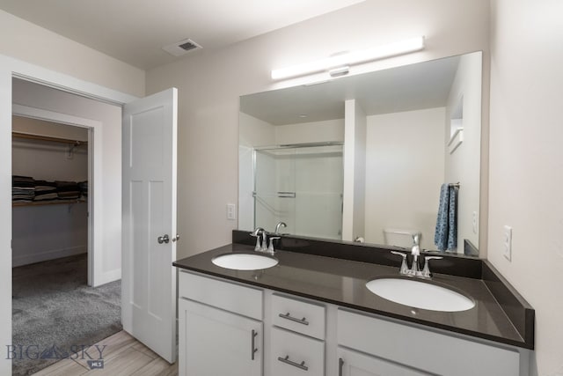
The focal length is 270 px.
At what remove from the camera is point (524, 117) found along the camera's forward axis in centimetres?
82

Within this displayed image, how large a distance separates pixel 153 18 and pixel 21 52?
86 centimetres

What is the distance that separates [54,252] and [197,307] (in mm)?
4274

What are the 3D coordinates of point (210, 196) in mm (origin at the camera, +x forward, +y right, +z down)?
(2086, -551, 69)

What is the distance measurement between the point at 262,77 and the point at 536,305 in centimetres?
176

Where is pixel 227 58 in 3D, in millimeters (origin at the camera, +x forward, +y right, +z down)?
(1993, -403, -962)

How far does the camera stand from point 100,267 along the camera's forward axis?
321 cm

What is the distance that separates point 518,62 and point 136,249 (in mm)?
2442

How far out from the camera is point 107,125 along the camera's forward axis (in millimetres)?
3342

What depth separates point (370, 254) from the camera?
1.46m

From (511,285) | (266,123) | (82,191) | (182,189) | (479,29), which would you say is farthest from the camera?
(82,191)

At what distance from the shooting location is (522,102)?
0.84m

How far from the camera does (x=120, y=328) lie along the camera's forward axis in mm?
2289

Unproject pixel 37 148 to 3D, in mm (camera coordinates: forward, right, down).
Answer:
(4094, -3731, -605)

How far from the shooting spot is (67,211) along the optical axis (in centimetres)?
443

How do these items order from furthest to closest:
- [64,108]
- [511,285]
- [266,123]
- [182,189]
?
[64,108], [182,189], [266,123], [511,285]

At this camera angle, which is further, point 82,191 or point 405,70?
point 82,191

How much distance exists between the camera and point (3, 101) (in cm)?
158

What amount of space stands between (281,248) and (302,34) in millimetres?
1374

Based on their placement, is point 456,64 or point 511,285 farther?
point 456,64

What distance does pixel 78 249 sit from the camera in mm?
4578

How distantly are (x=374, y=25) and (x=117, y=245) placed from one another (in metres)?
3.63

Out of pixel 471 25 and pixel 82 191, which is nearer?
pixel 471 25
